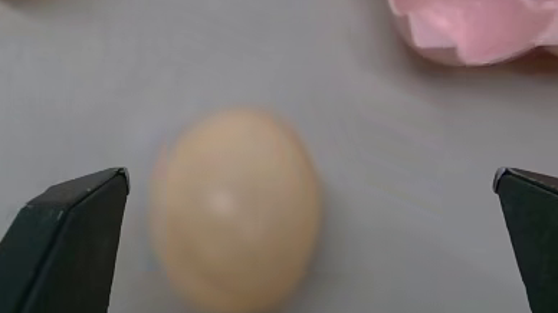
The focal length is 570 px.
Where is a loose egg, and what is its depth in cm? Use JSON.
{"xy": [235, 211], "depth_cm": 11.7}
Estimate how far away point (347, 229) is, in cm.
14.7
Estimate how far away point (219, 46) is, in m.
0.168
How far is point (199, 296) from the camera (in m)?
0.121
